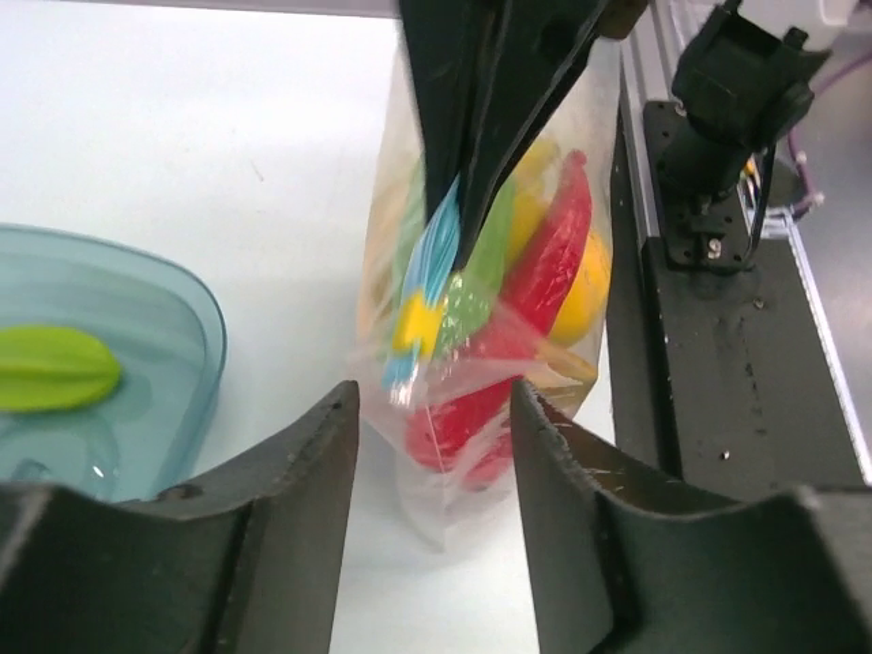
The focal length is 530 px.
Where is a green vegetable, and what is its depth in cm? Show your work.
Pixel: (56, 368)
Edge pixels: (60, 326), (60, 409)
Size in the image = 409 - 326 = 83 px
Physical size ≈ 5.6 cm
Depth = focal length × physical size / size in the image = 530 × 5.6 / 83 = 35.8 cm
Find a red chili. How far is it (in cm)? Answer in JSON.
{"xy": [540, 279], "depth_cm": 21.3}
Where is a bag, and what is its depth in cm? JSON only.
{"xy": [525, 307], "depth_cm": 21.2}
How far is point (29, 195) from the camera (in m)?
0.47
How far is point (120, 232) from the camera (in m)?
0.45
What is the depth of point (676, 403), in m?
0.38
